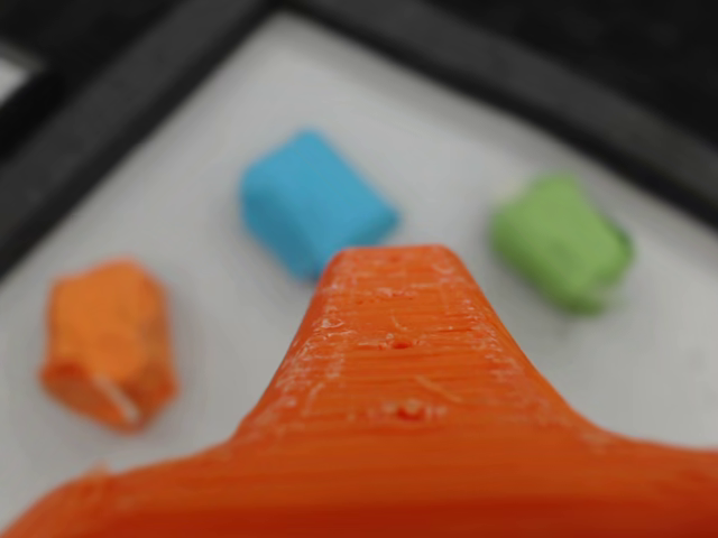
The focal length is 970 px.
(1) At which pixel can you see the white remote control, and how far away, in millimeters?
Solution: I can't find the white remote control in this picture.
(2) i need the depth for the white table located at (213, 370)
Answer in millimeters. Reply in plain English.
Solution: The distance between the lens and the white table located at (213, 370) is 275 mm.
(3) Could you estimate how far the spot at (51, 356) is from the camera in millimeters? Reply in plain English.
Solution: The camera sees the spot at (51, 356) at a depth of 246 mm.
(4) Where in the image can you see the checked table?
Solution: I can't spot any checked table.
